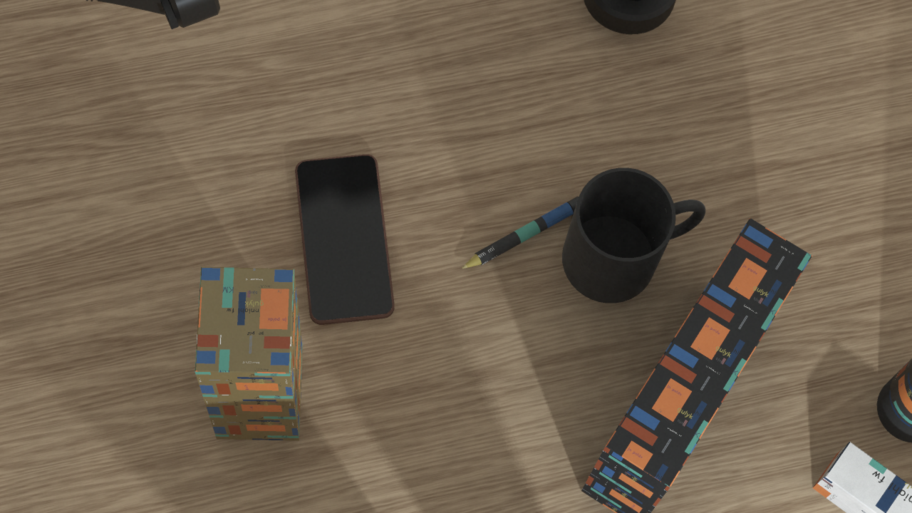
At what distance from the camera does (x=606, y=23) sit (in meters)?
1.663

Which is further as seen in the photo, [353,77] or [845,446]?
[353,77]

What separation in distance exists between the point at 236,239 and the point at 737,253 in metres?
0.441

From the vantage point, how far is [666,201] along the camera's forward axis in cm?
150.9

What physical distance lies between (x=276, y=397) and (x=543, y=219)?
1.057 ft

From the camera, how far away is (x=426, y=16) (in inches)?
65.73

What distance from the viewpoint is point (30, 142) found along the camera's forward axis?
63.39 inches

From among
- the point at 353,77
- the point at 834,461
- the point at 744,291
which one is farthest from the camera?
the point at 353,77

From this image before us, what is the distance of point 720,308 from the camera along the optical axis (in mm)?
1417

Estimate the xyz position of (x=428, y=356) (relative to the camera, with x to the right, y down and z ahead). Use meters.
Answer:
(-0.023, 0.086, 1.563)

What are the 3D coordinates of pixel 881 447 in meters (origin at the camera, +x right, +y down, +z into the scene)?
(0.363, 0.163, 1.556)

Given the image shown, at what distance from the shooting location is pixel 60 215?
158.9 cm

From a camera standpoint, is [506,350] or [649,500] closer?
[649,500]

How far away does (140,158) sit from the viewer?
161.0 cm

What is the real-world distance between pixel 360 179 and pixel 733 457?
40.2 cm

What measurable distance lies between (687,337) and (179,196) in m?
0.476

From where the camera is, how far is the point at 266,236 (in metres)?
1.592
